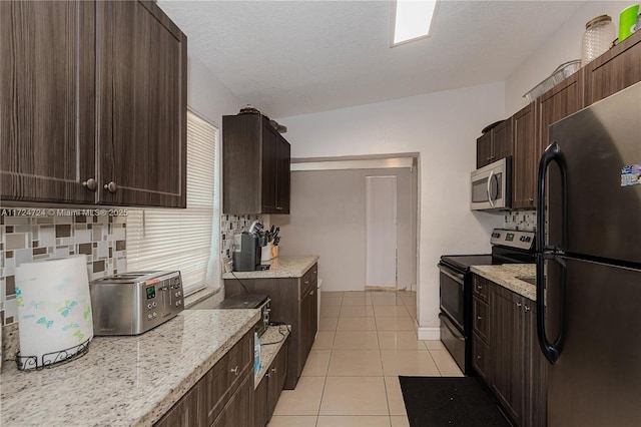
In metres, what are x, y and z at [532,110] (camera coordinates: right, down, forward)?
(1.64, -0.79, 2.54)

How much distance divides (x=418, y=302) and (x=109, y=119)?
3663mm

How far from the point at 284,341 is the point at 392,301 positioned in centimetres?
315

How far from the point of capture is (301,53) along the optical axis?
2455 millimetres

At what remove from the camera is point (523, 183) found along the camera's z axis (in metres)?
2.67

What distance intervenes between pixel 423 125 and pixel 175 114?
305 cm

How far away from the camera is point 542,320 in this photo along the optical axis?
1473mm

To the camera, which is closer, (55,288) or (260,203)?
(55,288)

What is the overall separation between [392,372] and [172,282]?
225cm

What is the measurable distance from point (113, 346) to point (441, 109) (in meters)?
3.79

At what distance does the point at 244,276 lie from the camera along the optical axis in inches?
110

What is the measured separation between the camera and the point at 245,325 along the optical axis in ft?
4.89

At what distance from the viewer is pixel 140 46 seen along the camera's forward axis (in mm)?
1251

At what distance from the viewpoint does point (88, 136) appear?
100cm

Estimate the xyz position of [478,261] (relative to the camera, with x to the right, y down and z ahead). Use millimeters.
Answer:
(1564, 472, 3246)

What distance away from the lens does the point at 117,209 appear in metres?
1.57

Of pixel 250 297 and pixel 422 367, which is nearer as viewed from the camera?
pixel 250 297

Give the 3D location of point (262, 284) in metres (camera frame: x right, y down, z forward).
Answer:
(-0.49, 0.61, 2.81)

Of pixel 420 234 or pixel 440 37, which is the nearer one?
pixel 440 37

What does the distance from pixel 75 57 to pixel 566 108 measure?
2542 mm

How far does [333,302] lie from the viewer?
5367 mm

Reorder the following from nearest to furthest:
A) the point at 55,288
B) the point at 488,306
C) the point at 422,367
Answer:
the point at 55,288 < the point at 488,306 < the point at 422,367

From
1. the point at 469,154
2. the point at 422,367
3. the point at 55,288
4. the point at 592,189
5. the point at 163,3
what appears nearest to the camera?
the point at 55,288
